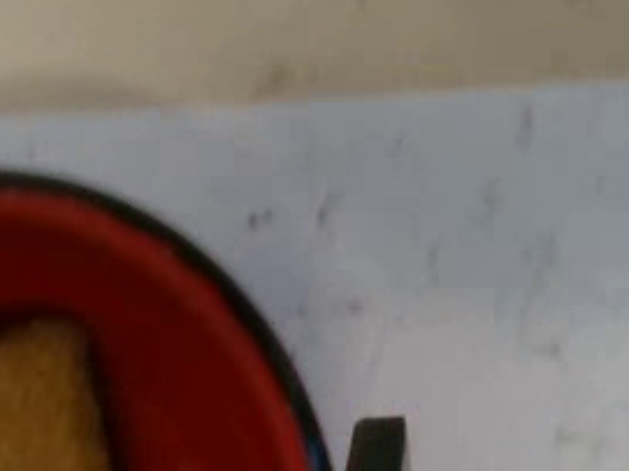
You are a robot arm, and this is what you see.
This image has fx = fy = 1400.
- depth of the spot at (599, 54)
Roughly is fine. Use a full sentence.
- From the lens, the spot at (599, 54) is about 31 cm away.
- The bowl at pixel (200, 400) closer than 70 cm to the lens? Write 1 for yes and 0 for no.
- 1
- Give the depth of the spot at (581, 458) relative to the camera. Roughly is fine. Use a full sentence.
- Looking through the camera, the spot at (581, 458) is about 30 cm away.
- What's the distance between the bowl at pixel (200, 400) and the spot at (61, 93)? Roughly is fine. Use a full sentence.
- Going straight from the bowl at pixel (200, 400) to the spot at (61, 93) covers 8 cm.
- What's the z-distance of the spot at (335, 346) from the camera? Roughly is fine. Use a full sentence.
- The camera is separated from the spot at (335, 346) by 32 cm.
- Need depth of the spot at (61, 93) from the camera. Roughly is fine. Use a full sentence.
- Judging by eye, the spot at (61, 93) is 34 cm from the camera.
